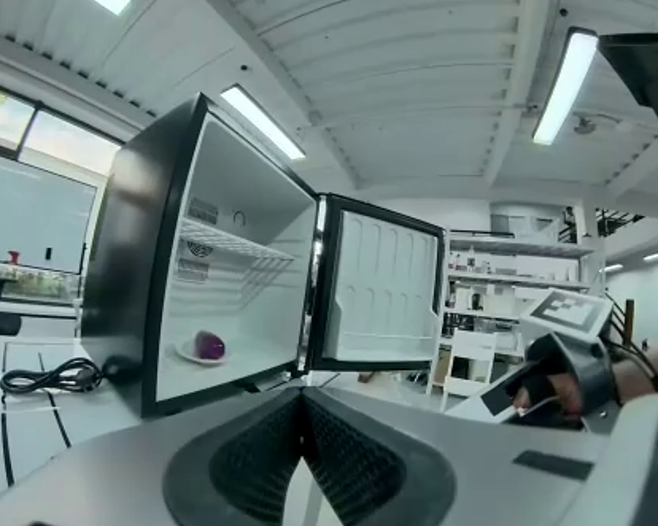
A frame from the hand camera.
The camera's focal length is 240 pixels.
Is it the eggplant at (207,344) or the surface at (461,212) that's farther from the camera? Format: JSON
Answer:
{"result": "surface at (461,212)"}
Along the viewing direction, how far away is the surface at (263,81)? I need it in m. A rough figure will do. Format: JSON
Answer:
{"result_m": 2.0}
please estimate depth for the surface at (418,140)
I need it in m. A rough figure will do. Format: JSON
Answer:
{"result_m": 2.8}
